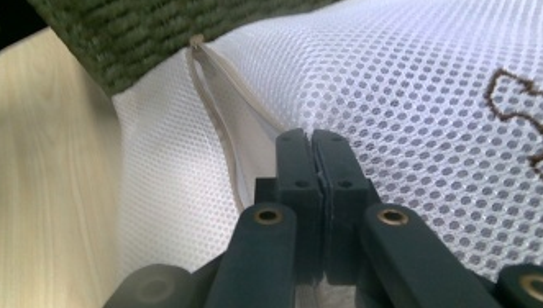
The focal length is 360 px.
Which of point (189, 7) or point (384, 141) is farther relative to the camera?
point (189, 7)

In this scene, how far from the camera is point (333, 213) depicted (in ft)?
0.262

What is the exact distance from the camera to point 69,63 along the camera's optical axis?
381mm

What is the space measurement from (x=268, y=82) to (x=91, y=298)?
0.512 feet

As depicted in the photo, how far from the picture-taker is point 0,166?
0.301m

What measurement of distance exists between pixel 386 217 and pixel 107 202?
0.712ft

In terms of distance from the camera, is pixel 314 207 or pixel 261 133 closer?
pixel 314 207

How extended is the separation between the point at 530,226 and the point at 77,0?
259 millimetres

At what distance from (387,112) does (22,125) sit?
34.0 centimetres

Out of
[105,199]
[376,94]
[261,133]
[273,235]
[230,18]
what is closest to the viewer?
[273,235]

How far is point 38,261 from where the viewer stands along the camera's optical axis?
230 millimetres

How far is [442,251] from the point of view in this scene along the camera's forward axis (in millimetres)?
61

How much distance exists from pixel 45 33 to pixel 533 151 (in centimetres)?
52.3

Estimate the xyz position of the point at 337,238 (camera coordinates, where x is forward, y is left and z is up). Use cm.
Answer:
(8.1, -1.5, -1.9)

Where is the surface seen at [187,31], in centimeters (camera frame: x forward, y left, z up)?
(26.6, 6.3, 9.3)

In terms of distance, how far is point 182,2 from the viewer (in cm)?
25.1

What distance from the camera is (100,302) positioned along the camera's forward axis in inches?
7.87

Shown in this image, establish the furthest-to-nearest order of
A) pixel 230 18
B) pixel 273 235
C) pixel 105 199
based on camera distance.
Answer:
pixel 230 18 → pixel 105 199 → pixel 273 235

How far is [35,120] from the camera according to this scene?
13.01 inches

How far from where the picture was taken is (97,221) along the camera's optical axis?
23.5 centimetres

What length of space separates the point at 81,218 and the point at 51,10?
136 millimetres

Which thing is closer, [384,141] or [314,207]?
[314,207]

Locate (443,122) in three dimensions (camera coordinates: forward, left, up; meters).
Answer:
(0.126, -0.062, 0.012)
